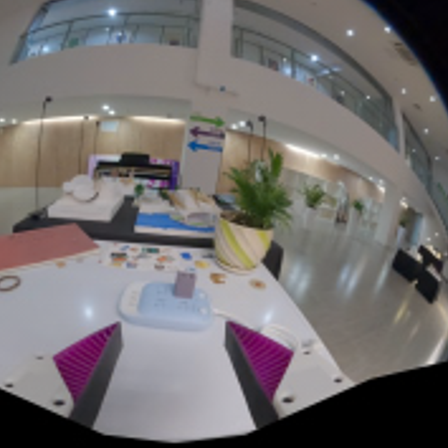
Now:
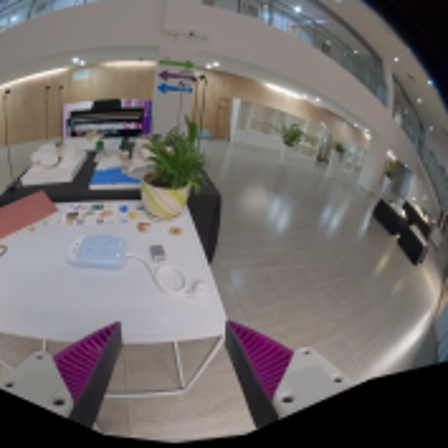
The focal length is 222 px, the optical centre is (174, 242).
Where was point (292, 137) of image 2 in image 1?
[315, 199]
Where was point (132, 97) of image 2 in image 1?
[158, 156]
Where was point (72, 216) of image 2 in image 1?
[118, 257]
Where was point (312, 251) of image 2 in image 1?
[346, 311]
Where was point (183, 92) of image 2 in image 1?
[213, 151]
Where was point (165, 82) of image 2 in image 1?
[196, 139]
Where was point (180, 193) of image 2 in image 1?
[267, 236]
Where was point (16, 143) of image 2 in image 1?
[38, 185]
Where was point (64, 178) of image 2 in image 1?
[101, 216]
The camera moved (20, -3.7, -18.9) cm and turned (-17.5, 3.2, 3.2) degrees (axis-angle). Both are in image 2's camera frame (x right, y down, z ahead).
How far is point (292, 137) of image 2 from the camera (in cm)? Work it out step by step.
Match in image 1: (315, 199)
Lens distortion: too large to triangulate
Estimated depth ≈ 422.1 cm
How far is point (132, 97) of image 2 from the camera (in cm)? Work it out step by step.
Match in image 1: (158, 156)
Lens distortion: too large to triangulate
Estimated depth ≈ 459.5 cm
